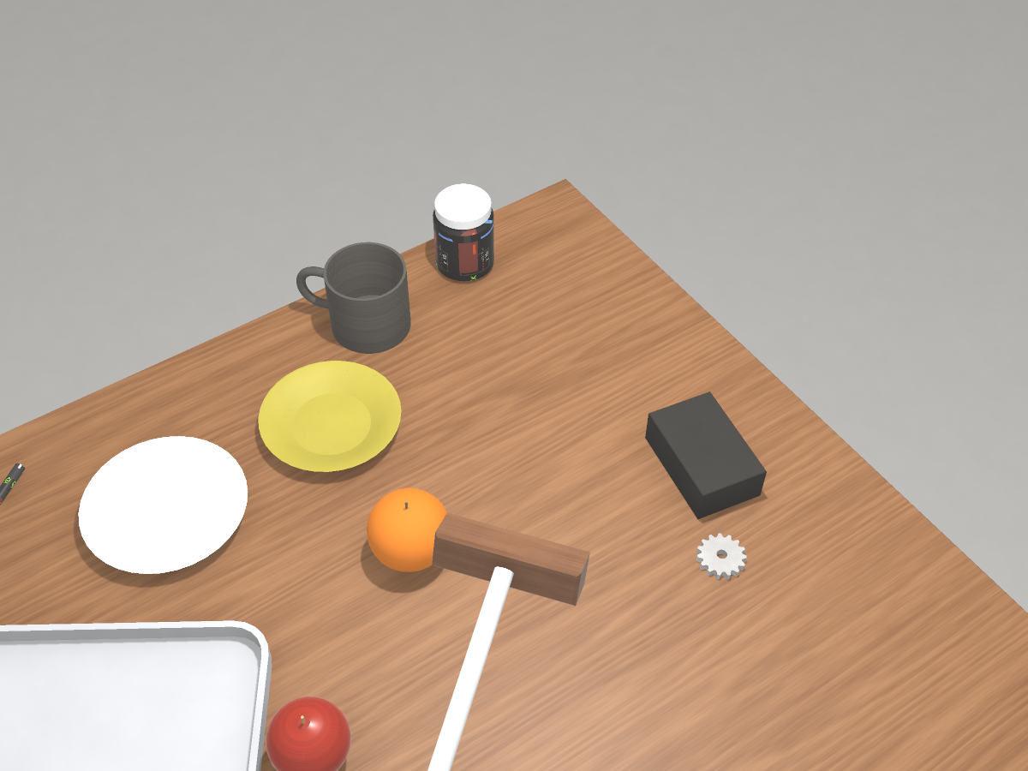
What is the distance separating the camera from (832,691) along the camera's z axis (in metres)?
1.088

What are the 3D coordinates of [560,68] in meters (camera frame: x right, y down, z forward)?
(0.120, -0.819, 3.219)

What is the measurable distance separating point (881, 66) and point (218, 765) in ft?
9.015

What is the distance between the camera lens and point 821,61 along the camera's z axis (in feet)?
10.646

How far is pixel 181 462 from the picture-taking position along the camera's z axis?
1.231 m

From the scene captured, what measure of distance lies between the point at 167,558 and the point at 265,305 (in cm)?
156.4

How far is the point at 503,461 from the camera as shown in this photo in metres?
1.246

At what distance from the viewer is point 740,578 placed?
1.161 metres

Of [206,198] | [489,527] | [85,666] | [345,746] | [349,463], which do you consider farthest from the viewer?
[206,198]

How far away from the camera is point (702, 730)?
3.492ft

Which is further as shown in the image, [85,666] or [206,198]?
[206,198]

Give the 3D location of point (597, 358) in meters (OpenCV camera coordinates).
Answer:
(0.089, -0.029, 1.334)

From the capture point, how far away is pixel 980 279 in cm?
273.5

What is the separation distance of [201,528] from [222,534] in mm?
29

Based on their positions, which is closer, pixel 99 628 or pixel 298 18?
pixel 99 628

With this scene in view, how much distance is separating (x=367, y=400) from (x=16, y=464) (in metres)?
0.348

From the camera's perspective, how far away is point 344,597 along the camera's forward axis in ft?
3.757

